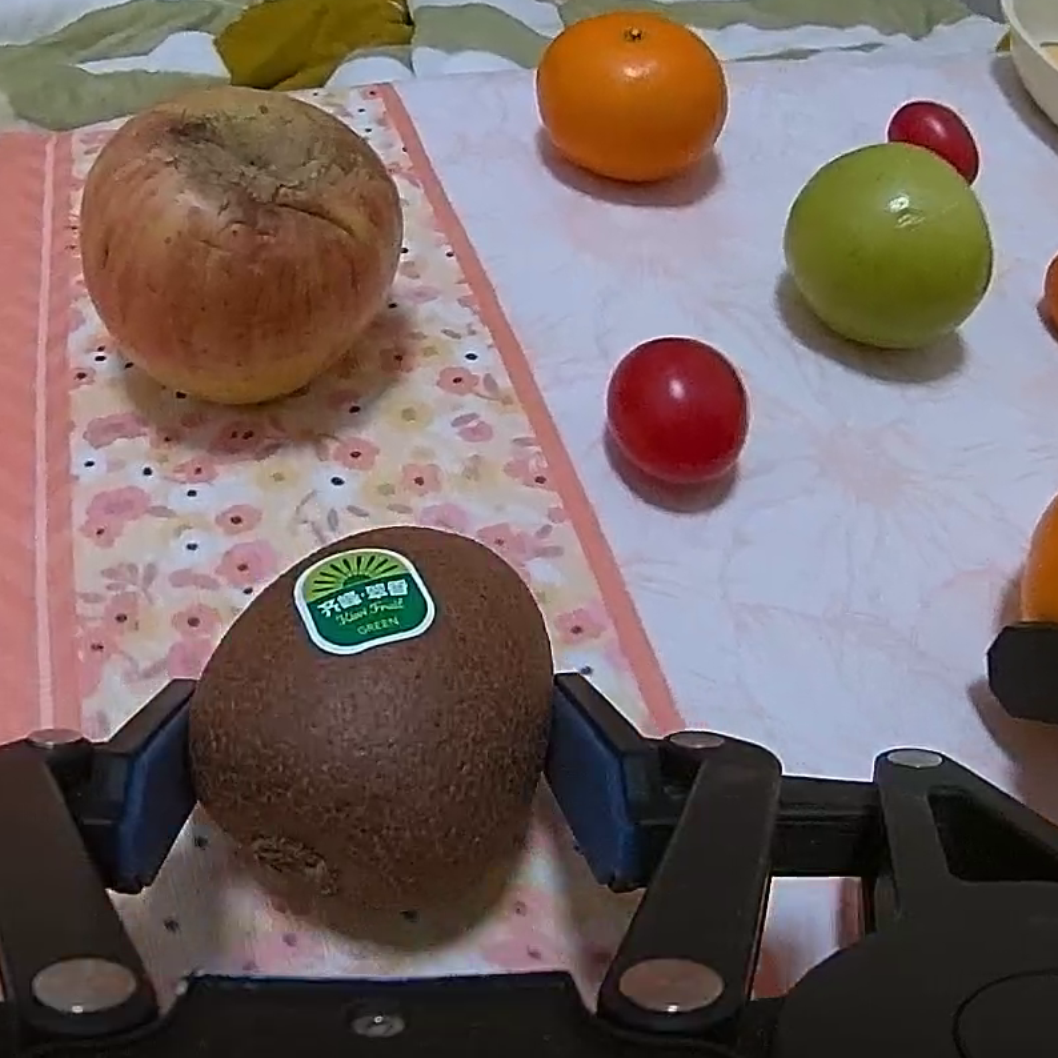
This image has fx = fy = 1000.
Find the depth of the small orange at (629, 89). I need it in mm. No need to be exact. Tell me briefly.
Answer: Maybe 261 millimeters.
For my lab report, what is the width of the kiwi in mm? No need to be exact. Answer in a sentence.
Answer: I'd estimate 48 millimeters.
Report the depth value at the plate at (1044, 11). I need it in mm. No need to be exact. Tell me briefly.
Answer: Around 361 millimeters.
